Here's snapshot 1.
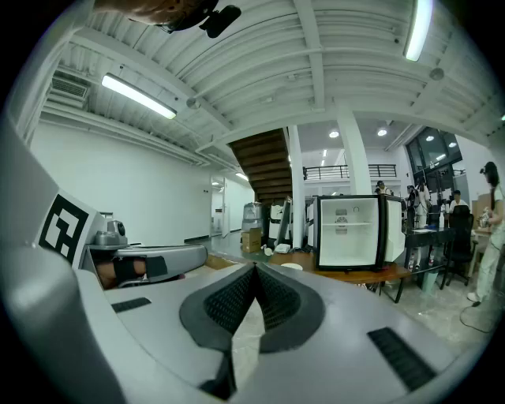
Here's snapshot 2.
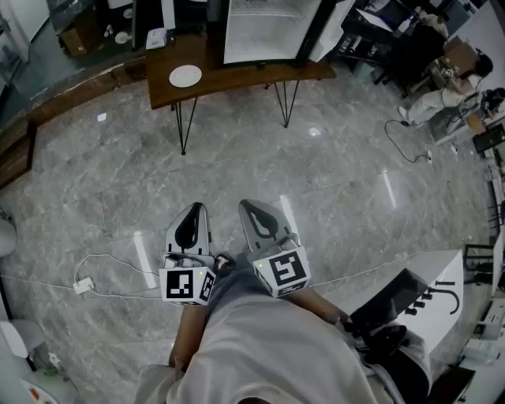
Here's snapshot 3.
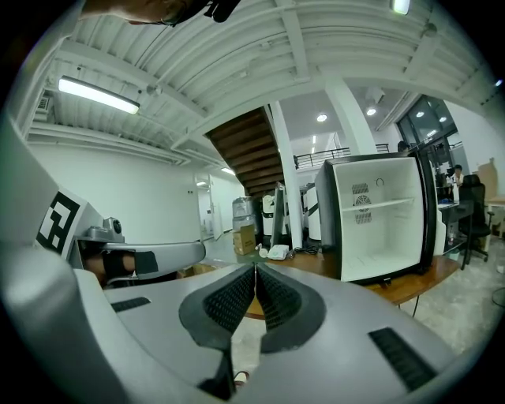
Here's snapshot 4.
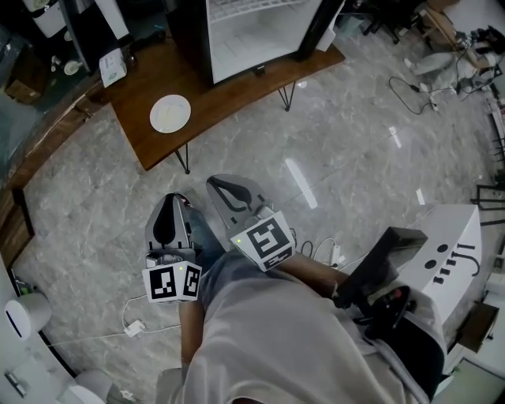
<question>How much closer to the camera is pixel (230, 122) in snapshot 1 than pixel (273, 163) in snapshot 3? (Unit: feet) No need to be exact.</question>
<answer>2 ft.</answer>
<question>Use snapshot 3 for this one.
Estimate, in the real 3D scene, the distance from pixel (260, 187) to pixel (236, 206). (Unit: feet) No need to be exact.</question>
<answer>5 ft.</answer>
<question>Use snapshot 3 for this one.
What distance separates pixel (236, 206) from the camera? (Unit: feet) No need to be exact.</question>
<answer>11 ft.</answer>
